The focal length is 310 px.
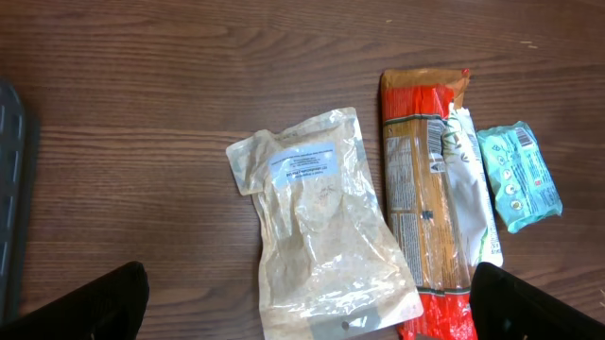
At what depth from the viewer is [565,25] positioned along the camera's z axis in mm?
447

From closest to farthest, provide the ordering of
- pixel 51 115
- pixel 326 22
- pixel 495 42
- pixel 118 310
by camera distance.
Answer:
pixel 118 310, pixel 51 115, pixel 326 22, pixel 495 42

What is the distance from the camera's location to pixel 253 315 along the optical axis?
0.31 meters

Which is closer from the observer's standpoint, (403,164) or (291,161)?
(291,161)

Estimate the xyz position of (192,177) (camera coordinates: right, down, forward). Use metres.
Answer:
(-0.117, 0.006, 0.321)

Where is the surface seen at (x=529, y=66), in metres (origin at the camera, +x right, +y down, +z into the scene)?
(0.316, -0.146, 0.424)

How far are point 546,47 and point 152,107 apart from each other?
0.53m

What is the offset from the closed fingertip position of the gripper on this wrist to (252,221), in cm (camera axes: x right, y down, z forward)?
(-5.3, 2.0, 23.0)

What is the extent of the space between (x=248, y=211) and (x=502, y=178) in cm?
30.3

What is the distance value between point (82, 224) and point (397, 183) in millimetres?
321

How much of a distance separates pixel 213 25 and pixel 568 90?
489mm

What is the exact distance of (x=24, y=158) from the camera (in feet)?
0.96

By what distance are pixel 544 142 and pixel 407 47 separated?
0.748 feet

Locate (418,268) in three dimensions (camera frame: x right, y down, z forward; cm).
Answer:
(11.8, 10.1, 31.5)

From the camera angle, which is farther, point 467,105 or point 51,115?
point 467,105

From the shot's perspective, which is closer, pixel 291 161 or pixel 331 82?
pixel 291 161

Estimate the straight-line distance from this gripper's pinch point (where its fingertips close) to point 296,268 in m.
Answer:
0.21

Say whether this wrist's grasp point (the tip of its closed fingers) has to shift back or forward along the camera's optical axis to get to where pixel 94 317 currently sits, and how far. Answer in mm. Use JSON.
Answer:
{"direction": "back", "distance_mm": 24}

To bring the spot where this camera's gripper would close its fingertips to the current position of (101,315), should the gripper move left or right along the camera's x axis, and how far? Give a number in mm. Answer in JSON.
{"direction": "left", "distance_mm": 48}

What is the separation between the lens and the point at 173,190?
315mm

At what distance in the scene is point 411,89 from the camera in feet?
1.09

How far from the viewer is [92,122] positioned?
30.9 cm

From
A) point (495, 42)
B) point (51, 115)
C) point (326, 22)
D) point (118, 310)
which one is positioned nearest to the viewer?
point (118, 310)

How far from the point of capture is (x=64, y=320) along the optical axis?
0.06m

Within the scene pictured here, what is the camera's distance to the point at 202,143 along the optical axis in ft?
1.07

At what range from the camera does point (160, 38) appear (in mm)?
333

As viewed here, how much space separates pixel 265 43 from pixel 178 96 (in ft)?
0.38
